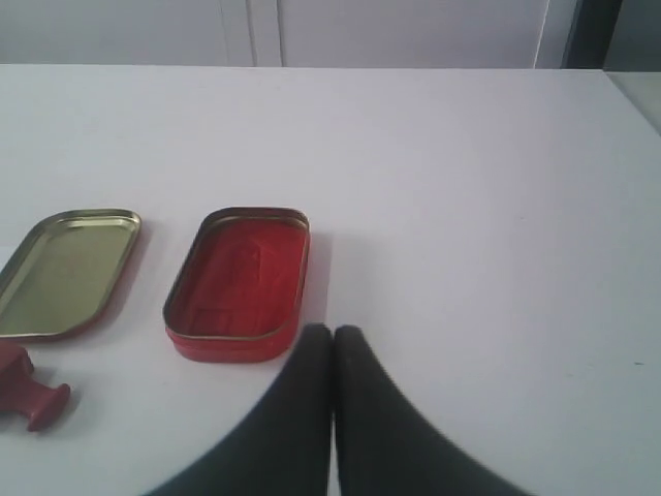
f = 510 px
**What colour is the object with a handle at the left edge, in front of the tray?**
Dark red.

**Check if pixel column 381, row 453 is closer to camera than the red stamp seen at column 31, row 393.**
yes

**Quick one: depth of pixel column 216, row 124?**
Pixel column 216, row 124 sits about 57.5 cm away.

**Tell me the distance between the camera and the ink tin seen at column 241, row 284.**
It's about 36.3 cm away.

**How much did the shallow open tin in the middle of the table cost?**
The photo can't show what it cost.

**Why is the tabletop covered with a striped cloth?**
It isn't; the tabletop is plain and uncovered.

